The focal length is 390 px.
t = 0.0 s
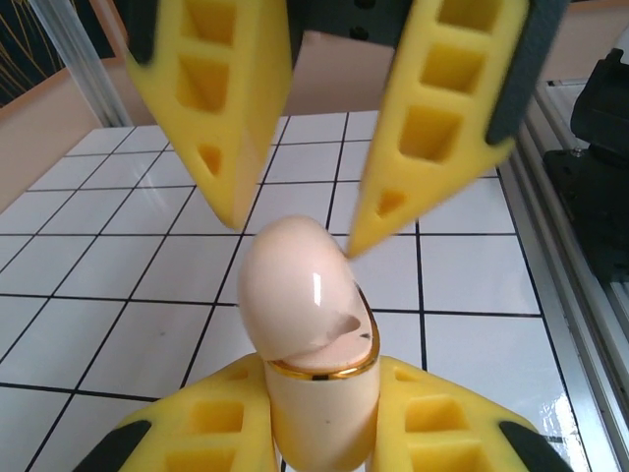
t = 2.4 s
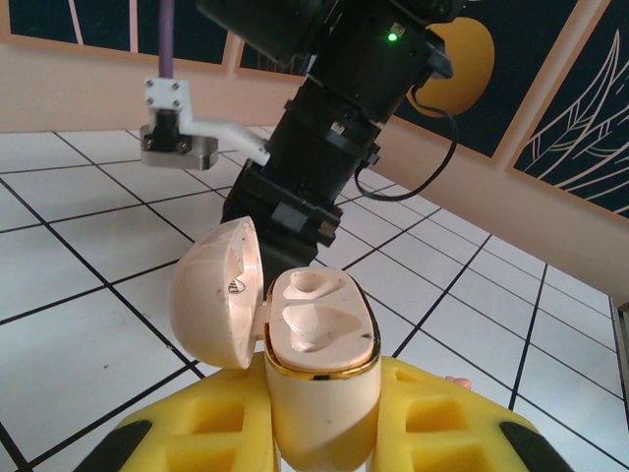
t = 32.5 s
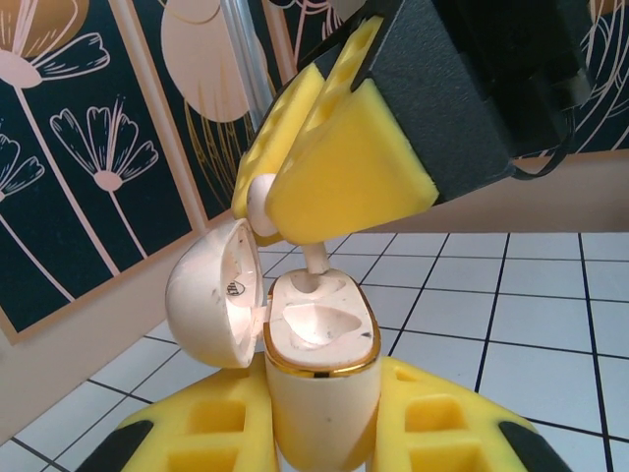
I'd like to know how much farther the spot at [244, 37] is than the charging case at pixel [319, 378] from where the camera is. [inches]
28.8
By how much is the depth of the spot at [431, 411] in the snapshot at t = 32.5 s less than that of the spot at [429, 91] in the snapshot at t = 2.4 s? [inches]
27.4
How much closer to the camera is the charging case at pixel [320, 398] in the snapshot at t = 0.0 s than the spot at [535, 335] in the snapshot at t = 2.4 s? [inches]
14.8
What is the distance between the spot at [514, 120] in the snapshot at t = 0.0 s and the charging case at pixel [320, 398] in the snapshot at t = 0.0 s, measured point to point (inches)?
2.5
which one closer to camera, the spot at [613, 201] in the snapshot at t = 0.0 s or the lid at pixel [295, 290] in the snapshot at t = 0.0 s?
lid at pixel [295, 290] in the snapshot at t = 0.0 s
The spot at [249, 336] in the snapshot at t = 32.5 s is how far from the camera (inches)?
3.0
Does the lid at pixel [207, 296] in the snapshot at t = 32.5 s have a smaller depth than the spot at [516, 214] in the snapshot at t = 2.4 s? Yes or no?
Yes.
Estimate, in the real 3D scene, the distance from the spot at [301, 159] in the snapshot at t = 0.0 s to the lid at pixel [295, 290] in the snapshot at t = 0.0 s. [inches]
20.1
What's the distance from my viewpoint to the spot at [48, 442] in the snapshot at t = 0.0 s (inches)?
12.2
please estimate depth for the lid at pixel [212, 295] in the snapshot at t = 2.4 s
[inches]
2.5
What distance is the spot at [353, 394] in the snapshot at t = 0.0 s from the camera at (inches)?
2.6
